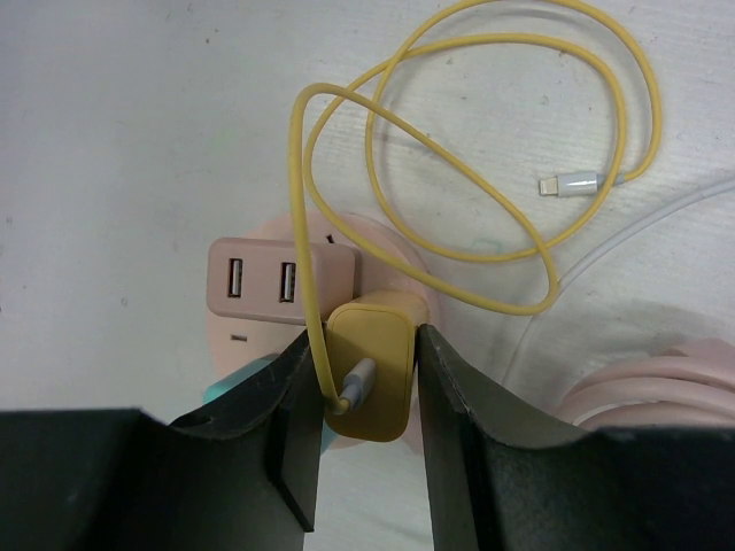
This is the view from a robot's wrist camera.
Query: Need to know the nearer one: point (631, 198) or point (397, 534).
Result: Point (631, 198) is the nearer one.
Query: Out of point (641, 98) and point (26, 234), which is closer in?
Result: Pretty sure it's point (641, 98).
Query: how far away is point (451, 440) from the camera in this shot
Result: The depth is 82 millimetres.
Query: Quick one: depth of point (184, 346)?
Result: Approximately 240 millimetres.
